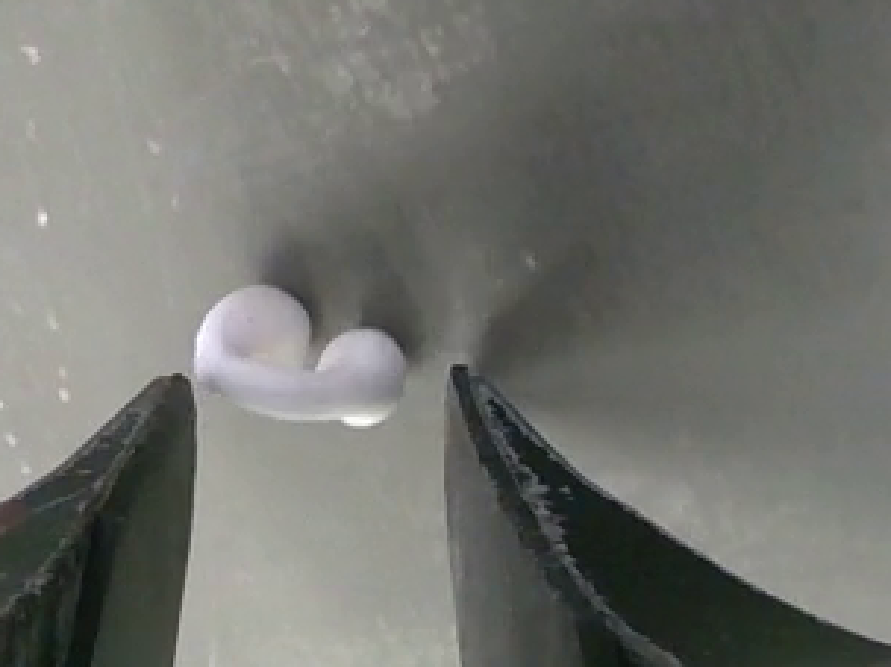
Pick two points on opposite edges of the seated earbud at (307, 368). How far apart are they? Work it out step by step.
Physical size: about 2.9 cm
Opposite edges: (201, 324), (396, 405)
Size in pixels = sqrt((396 - 201)^2 + (405 - 324)^2) = 211 px
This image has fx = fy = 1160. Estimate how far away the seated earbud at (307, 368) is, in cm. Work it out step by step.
Depth = focal length * physical size / size in pixels = 1160 * 2.9 / 211 = 15.9 cm
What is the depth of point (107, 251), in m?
0.176
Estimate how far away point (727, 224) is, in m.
0.123
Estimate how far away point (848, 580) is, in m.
0.140
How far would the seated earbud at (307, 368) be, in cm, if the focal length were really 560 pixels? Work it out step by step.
Depth = focal length * physical size / size in pixels = 560 * 2.9 / 211 = 7.7 cm
